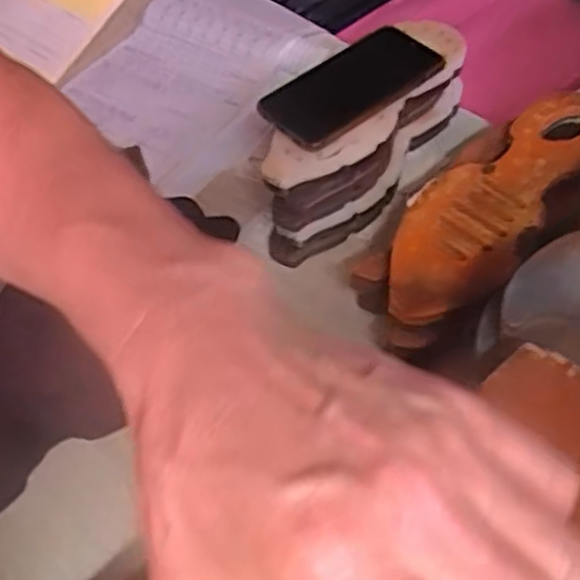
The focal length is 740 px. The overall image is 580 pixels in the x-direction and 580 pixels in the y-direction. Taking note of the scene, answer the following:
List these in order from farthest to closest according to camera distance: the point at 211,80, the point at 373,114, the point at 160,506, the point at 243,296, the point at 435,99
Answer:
the point at 211,80, the point at 435,99, the point at 373,114, the point at 243,296, the point at 160,506

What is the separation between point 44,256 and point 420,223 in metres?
0.392

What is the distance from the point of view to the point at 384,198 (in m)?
0.709

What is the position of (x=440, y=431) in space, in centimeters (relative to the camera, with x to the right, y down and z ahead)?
(3.9, 3.6, 19.2)

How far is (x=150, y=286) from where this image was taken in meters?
0.224

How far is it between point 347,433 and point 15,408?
1.396 ft

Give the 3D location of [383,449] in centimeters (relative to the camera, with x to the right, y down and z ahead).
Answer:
(2.3, 3.9, 18.2)

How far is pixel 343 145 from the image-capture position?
617 millimetres

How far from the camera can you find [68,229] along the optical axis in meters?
0.246

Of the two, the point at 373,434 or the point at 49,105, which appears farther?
the point at 49,105

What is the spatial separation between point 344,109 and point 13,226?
40.7 cm

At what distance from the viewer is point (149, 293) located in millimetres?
222

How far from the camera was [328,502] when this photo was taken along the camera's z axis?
0.562 feet

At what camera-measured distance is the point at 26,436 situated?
1.830ft

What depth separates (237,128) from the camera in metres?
0.799

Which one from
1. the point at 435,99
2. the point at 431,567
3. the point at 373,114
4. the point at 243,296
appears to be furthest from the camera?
the point at 435,99

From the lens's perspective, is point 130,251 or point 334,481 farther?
point 130,251

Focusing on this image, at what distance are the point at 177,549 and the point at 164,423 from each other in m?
0.032

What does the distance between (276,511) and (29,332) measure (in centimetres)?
41.6

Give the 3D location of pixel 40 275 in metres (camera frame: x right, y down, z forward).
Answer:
(-0.088, -0.005, 0.264)

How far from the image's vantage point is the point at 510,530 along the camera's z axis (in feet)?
0.598

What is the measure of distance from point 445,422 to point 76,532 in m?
0.432

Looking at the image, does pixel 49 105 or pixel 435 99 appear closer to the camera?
pixel 49 105
